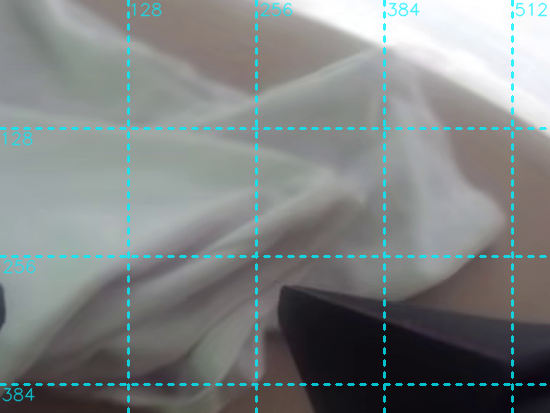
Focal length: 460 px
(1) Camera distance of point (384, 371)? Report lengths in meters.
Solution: 0.075
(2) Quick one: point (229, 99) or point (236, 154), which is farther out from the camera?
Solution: point (229, 99)
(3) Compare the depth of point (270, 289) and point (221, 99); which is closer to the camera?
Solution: point (270, 289)
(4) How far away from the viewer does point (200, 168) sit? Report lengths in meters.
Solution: 0.258
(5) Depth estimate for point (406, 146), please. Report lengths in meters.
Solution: 0.280
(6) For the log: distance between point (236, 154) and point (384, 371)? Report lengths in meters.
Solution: 0.200
